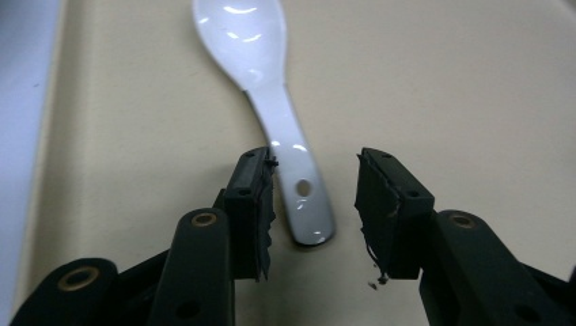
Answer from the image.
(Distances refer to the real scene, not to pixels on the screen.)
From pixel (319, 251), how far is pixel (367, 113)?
roughly 3.1 in
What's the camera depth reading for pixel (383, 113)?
roughly 6.1 in
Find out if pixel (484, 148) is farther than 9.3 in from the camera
no
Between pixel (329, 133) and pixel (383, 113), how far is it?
roughly 1.4 in
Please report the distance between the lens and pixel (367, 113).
roughly 6.0 in
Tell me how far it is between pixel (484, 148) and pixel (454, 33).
roughly 3.8 in
